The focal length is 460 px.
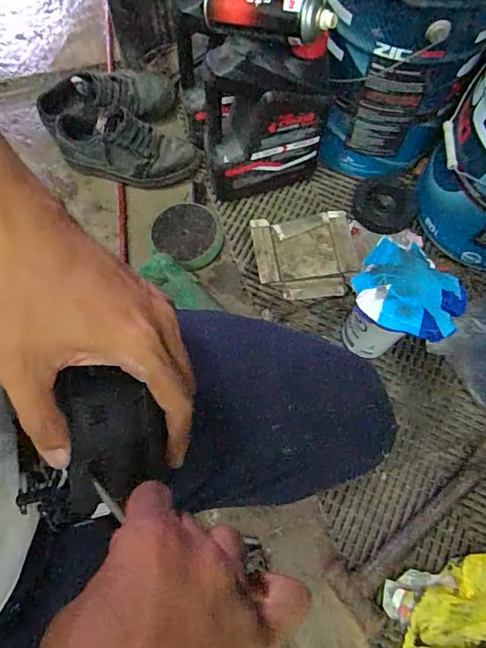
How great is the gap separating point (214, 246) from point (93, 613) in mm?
747

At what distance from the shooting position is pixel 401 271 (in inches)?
23.61

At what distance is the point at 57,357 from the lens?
0.814ft

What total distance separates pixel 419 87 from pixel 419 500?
636 mm

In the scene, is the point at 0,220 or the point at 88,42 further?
the point at 88,42

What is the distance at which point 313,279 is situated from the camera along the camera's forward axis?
0.835 meters

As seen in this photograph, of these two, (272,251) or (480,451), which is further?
(272,251)

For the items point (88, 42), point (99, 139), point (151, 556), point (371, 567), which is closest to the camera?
point (151, 556)

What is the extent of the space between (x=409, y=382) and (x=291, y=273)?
0.918 ft

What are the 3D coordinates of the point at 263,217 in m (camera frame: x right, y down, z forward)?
(0.040, -0.207, 0.886)

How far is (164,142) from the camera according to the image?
0.888 meters

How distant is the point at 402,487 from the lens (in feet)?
2.345

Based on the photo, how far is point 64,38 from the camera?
1094 mm

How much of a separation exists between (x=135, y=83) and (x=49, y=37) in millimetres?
312

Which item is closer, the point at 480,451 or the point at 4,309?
the point at 4,309

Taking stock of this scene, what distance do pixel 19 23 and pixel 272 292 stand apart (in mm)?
928

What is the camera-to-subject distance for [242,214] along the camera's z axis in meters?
0.894

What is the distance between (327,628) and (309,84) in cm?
80.8

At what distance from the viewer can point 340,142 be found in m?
0.860

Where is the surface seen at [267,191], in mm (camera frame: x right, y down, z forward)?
(48, -260, 905)

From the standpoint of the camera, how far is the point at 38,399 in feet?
0.811

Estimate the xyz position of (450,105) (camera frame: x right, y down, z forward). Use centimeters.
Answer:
(35.0, -37.0, 77.5)

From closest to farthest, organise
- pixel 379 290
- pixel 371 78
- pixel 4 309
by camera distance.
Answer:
pixel 4 309
pixel 379 290
pixel 371 78
